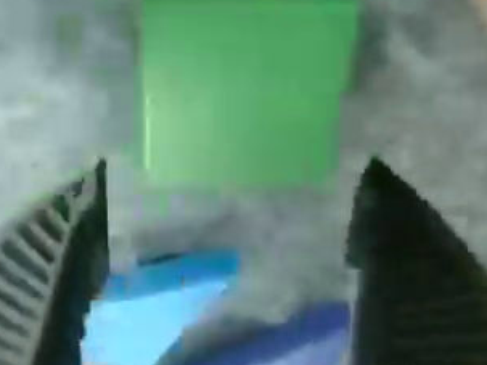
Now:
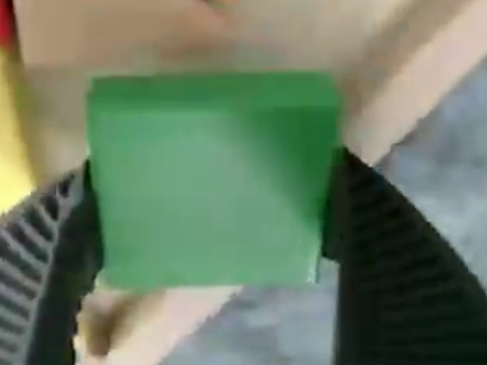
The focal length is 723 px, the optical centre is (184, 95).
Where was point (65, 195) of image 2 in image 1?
on the gripper
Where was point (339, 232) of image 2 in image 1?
on the gripper
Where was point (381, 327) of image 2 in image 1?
on the gripper
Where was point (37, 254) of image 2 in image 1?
on the gripper
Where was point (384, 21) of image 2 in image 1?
out of view
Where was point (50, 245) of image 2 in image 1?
on the gripper
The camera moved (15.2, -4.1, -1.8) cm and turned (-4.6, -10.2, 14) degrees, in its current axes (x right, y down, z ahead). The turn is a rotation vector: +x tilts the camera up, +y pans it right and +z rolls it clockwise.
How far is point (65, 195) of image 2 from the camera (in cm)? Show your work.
Same point in image 1: it moves with the camera, so can't triangulate
Depth ≈ 11.4 cm
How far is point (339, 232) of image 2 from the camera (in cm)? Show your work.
Same point in image 1: it moves with the camera, so can't triangulate
Depth ≈ 10.7 cm
